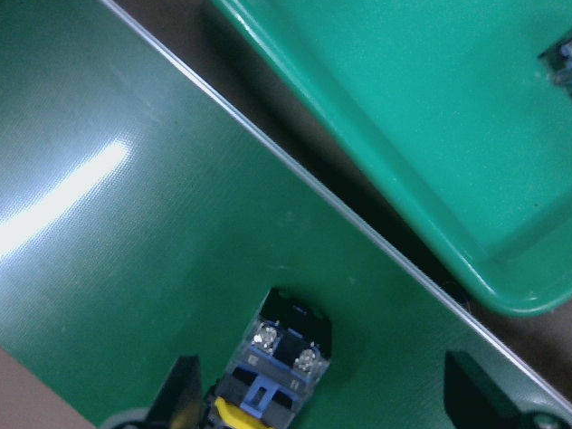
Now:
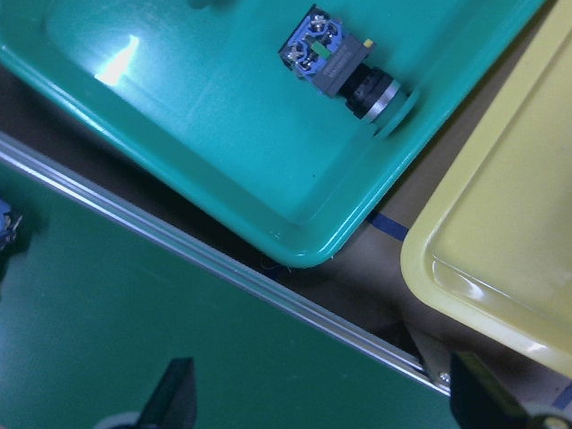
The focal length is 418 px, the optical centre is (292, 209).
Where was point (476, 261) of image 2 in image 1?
out of view
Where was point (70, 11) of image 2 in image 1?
out of view
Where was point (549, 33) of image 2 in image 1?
out of view
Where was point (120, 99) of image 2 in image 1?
[326, 65]
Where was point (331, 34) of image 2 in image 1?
out of view
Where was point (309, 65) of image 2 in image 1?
out of view
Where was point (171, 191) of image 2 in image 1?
[353, 187]
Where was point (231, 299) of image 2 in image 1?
[459, 342]
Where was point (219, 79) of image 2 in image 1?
[453, 65]
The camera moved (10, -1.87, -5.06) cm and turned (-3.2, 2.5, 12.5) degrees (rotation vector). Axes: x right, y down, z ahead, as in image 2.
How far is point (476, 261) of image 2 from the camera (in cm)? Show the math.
Same point in image 1: out of view, so can't triangulate
Depth by eye ≈ 28.4 cm
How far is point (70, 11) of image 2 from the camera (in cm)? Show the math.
Same point in image 1: out of view, so can't triangulate
Depth by eye ≈ 25.5 cm
